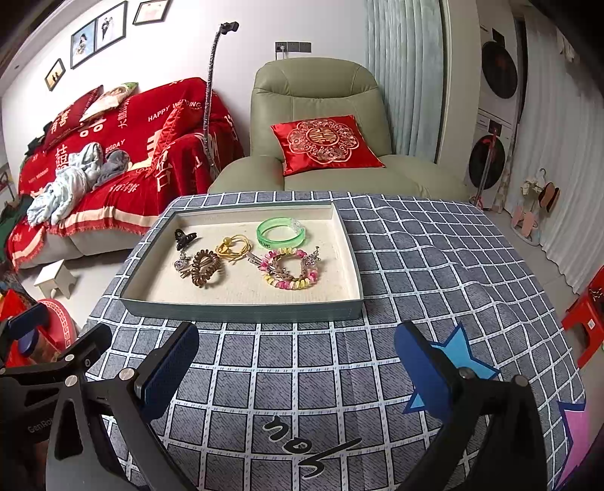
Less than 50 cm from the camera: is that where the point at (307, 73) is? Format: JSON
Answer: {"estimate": false}
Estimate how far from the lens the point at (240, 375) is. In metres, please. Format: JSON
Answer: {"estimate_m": 0.198}
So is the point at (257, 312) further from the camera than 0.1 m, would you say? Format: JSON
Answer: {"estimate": true}
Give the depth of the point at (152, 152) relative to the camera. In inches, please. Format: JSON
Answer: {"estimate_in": 46.2}
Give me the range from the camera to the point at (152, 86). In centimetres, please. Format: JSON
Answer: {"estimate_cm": 113.3}
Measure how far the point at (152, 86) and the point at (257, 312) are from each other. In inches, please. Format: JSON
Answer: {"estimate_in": 76.1}
